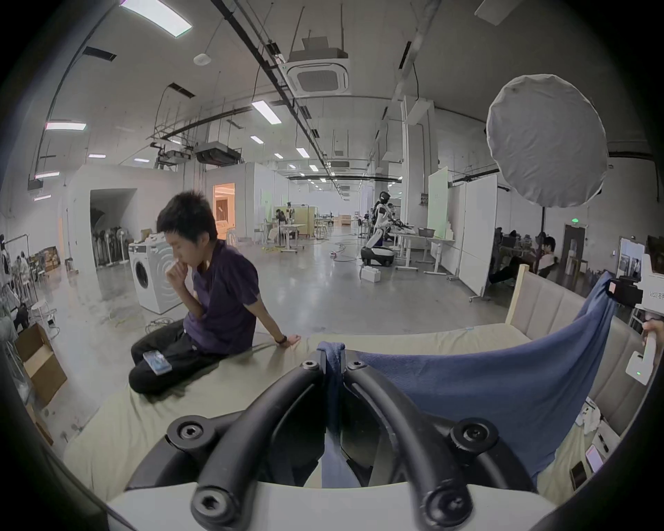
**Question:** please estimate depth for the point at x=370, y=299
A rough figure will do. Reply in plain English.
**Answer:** I'd say 2.6 m.

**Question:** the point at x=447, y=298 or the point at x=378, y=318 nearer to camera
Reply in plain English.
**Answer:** It's the point at x=378, y=318.

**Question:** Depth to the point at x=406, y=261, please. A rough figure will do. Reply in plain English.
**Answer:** Roughly 4.0 m.

